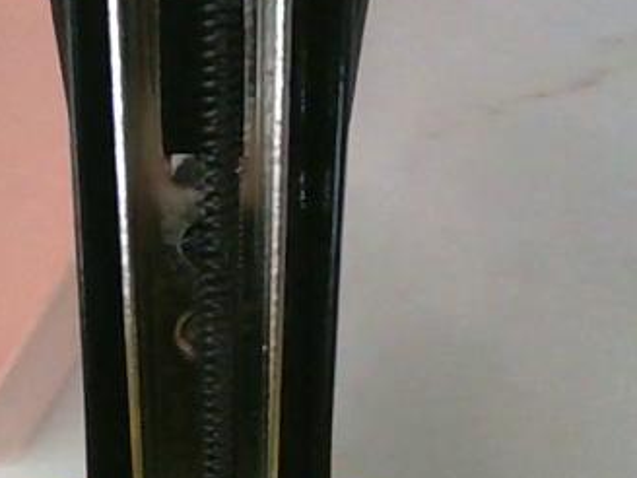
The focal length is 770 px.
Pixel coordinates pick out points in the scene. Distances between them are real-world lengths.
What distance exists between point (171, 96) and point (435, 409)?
0.344 feet

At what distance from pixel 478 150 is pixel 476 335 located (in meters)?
0.037

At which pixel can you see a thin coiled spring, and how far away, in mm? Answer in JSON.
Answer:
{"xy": [212, 78], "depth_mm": 59}

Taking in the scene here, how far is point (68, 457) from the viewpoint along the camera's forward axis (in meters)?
0.153

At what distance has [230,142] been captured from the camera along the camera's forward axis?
0.199ft

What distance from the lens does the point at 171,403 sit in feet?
0.216

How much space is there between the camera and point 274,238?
63 mm

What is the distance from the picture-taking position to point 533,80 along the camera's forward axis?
16.0cm

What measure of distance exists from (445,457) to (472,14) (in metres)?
0.089

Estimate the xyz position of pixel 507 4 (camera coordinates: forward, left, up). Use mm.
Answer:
(164, -38, 48)

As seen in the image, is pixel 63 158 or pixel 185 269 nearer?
pixel 185 269

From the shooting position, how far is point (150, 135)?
0.197ft

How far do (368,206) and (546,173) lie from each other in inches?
1.36

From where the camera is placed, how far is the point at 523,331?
151 millimetres

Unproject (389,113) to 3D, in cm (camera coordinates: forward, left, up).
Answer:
(16.1, -1.4, 2.6)

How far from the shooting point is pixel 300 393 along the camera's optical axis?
0.218 ft

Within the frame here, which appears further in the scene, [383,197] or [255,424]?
[383,197]
